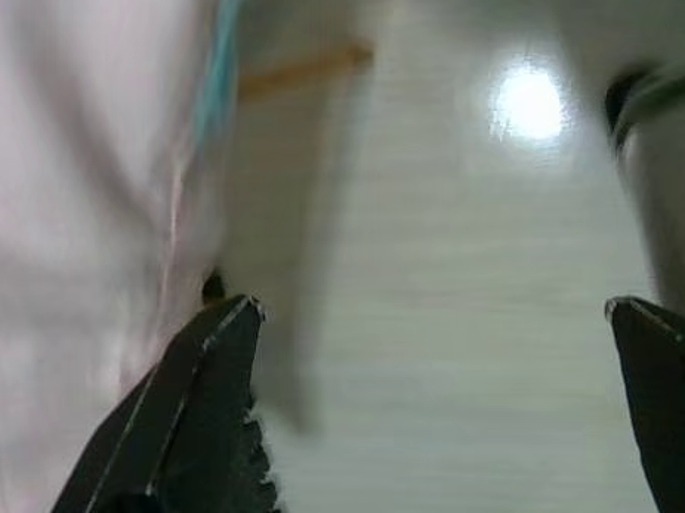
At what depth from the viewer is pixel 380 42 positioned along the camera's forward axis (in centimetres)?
54.6

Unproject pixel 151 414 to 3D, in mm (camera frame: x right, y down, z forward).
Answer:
(-23, 20, 78)

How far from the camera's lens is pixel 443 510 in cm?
73.1

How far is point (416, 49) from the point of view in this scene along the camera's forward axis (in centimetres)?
54.1

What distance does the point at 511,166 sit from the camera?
1.763ft

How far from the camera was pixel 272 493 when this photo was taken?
2.594ft

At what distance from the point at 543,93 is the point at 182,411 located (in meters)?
0.501

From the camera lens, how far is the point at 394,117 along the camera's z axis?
1.873 feet

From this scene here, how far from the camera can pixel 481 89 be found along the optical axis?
0.527 meters

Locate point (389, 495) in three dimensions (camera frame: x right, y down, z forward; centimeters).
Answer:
(5.9, 29.3, 74.5)

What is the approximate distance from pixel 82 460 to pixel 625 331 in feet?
0.289

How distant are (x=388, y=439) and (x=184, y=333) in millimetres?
671

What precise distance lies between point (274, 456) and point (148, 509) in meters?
0.748

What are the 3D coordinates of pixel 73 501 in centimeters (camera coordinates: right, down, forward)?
(-3.1, 2.9, 7.4)

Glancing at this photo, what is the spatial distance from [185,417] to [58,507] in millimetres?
19

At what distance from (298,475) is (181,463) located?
74.5 cm

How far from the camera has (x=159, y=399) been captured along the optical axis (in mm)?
80

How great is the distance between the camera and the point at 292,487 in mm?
782
